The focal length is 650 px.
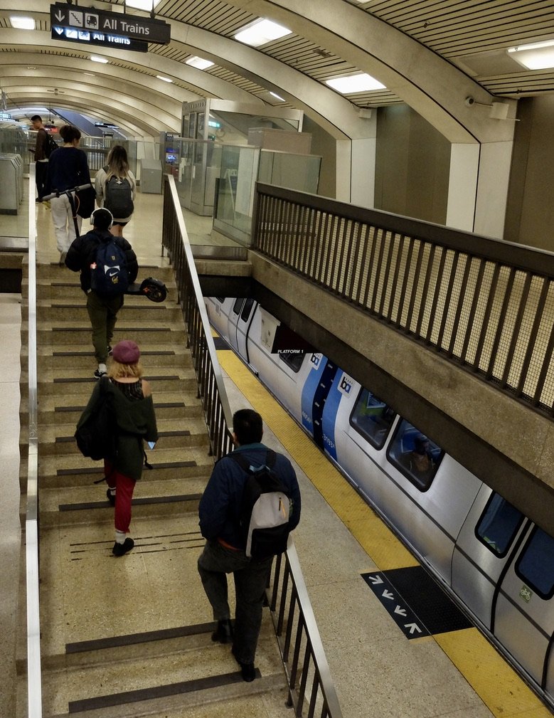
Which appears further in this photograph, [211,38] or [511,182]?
[211,38]

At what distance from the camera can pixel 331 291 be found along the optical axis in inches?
271

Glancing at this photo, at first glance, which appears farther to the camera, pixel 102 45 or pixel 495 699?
pixel 102 45

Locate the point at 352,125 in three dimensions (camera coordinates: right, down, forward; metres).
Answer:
(1.93, -5.96, 16.69)

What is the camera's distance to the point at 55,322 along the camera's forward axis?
21.8ft

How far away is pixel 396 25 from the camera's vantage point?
10406mm

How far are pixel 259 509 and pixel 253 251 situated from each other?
19.4ft

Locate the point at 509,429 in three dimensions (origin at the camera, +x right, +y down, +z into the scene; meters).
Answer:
(1.50, 0.45, 4.21)

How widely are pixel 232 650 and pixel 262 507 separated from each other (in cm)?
129

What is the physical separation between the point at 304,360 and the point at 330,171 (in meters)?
10.1

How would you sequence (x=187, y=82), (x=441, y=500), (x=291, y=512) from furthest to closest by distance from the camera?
1. (x=187, y=82)
2. (x=441, y=500)
3. (x=291, y=512)

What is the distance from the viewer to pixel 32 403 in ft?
15.3

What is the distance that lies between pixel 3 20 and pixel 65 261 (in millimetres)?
15732

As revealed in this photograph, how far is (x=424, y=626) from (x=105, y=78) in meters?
30.3

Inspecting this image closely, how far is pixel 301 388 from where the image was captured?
36.2 feet

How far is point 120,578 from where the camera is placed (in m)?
4.53

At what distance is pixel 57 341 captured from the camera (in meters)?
6.43

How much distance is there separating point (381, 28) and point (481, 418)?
8.29 metres

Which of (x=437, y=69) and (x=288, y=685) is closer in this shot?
(x=288, y=685)

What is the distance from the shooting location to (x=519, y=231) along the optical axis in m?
11.3

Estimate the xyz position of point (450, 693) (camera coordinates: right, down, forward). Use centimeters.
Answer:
(148, 285, 556)

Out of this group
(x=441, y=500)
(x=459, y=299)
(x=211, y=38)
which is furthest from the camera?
(x=211, y=38)

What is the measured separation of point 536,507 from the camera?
4016 millimetres
